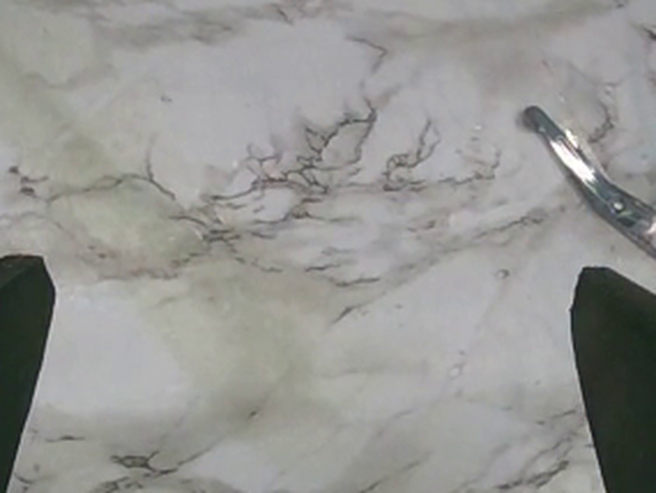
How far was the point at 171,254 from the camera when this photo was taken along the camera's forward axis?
0.36 metres

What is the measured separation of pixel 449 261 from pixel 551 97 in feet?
0.28

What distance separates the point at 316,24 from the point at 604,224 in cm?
14.8

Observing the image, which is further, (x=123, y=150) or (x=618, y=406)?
(x=123, y=150)

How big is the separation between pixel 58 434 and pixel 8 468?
22.5cm

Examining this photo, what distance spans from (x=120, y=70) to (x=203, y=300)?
0.10 meters

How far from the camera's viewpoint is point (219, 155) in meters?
0.37

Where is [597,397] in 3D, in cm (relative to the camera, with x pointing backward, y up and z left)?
(-13.5, -2.2, -4.0)

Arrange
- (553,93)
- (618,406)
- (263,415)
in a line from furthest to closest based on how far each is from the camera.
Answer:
1. (553,93)
2. (263,415)
3. (618,406)

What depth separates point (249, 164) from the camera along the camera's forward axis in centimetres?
36.8

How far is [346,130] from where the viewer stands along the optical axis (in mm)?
374

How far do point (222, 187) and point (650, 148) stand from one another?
18.4cm

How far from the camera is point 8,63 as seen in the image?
36.3cm

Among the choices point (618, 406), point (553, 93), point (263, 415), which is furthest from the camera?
point (553, 93)

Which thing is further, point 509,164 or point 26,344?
point 509,164

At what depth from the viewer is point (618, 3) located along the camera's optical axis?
0.39 meters

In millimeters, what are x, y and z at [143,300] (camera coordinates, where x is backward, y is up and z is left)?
(-359, -21, 72)

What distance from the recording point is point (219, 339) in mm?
360

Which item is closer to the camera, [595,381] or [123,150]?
[595,381]

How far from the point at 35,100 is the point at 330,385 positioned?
0.17 m

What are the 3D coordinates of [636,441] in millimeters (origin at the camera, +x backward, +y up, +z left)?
(-117, -25, -40)

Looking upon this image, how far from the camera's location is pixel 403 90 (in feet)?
1.24

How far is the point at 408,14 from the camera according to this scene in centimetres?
38.2
